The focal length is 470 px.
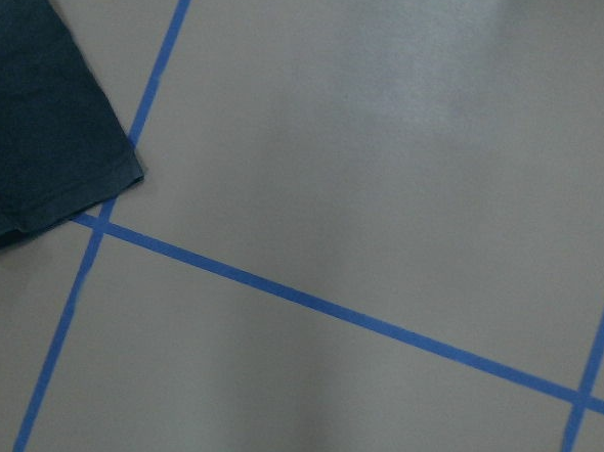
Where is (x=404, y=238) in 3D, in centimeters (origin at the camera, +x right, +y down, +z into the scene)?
(8.1, 1.0, 37.2)

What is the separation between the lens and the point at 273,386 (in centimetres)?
37.1

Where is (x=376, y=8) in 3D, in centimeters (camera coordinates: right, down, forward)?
(6.1, -17.8, 38.8)

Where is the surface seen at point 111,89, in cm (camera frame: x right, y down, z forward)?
(-16.1, -11.5, 39.9)

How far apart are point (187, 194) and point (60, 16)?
193 millimetres

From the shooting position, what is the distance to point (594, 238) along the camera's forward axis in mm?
363

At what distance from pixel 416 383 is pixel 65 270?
0.297m

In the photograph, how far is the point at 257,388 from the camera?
1.220 feet

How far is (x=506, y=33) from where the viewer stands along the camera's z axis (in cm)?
38.0

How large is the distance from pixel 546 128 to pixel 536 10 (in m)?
0.096

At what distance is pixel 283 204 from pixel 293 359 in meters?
0.124

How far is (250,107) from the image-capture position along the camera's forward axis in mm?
389

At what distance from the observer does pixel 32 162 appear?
1.295 ft

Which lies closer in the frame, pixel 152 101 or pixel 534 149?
pixel 534 149

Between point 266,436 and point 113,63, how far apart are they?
33.1 cm

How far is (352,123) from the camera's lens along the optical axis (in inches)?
15.05

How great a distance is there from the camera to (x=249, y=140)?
1.270ft

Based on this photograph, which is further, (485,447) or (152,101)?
(152,101)

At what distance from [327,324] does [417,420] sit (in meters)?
0.100

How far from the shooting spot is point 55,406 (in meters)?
0.381
